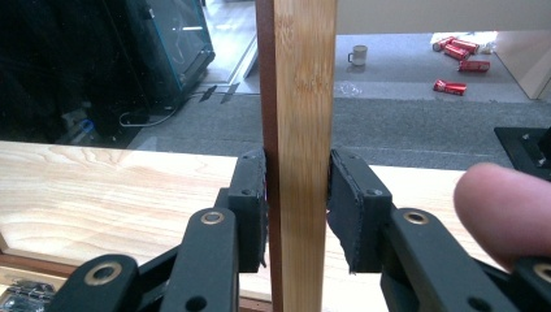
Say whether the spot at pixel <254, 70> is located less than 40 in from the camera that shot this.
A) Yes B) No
B) No
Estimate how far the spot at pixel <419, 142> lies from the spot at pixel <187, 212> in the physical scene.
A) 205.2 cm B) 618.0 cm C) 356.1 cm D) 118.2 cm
D) 118.2 cm
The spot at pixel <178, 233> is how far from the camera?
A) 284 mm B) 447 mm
A) 284 mm
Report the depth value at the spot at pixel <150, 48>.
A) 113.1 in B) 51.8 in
B) 51.8 in
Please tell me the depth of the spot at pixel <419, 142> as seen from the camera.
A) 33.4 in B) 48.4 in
B) 48.4 in
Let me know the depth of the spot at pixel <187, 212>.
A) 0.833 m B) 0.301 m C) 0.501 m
B) 0.301 m
